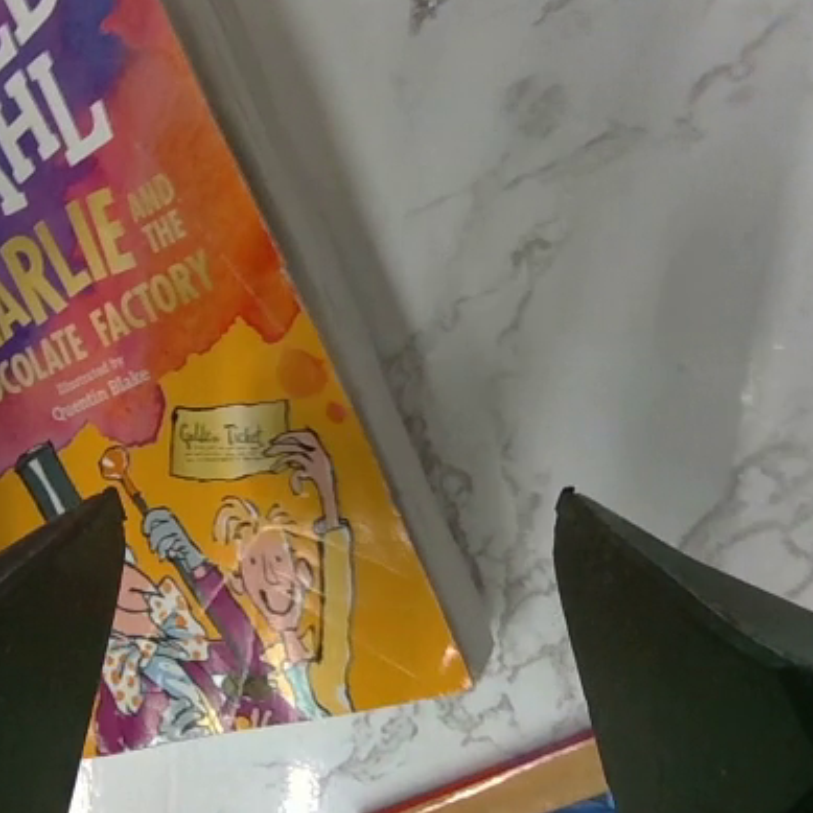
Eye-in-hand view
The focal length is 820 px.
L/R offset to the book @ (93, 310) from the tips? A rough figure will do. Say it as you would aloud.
left by six centimetres
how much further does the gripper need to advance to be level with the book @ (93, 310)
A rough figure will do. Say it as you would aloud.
six centimetres
